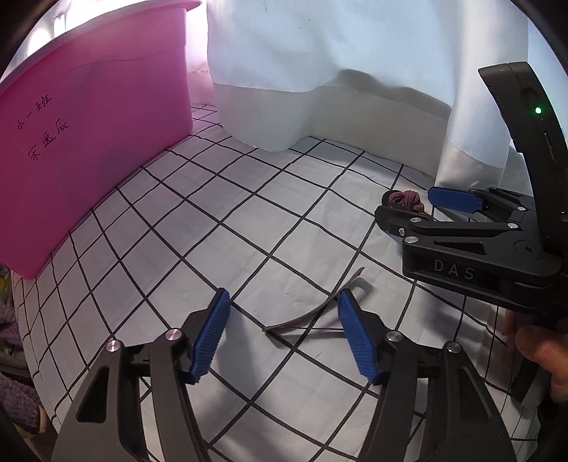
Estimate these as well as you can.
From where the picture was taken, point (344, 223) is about 16 cm away.
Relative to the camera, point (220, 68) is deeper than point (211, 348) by 9 cm.
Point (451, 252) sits 7 cm from the camera.
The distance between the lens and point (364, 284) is 13 cm.
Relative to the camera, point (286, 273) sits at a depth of 14 cm.
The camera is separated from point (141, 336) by 11 cm.
